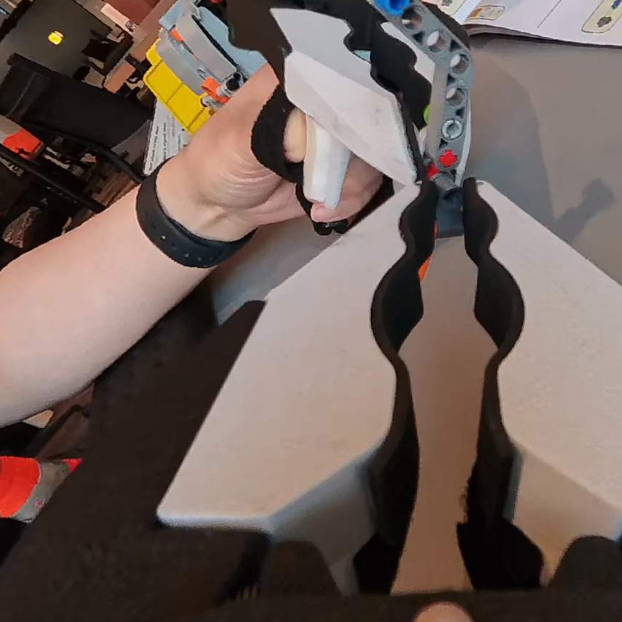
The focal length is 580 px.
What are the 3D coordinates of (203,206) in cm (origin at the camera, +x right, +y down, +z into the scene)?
(-5.2, -5.8, 32.4)

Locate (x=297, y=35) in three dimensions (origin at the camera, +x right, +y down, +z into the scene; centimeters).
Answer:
(-0.4, -9.3, 19.1)

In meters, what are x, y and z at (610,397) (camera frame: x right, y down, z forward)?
(0.040, 0.011, 0.072)

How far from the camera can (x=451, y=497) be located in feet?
0.566

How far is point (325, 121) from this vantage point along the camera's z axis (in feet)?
0.572

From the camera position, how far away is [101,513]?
75mm

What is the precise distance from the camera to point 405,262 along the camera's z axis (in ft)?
0.337

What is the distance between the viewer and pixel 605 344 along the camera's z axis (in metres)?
0.080

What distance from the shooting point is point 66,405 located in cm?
276.5

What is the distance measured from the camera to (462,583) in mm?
157

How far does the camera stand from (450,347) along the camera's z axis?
202 mm

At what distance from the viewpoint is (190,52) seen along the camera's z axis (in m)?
0.400
